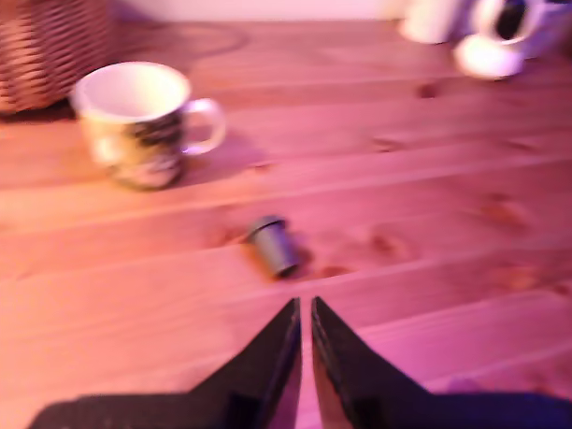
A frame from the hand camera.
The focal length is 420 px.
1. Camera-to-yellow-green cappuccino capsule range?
no yellow-green cappuccino capsule in this image
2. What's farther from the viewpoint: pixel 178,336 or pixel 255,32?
pixel 255,32
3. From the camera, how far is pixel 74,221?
33.3 cm
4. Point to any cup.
138,122
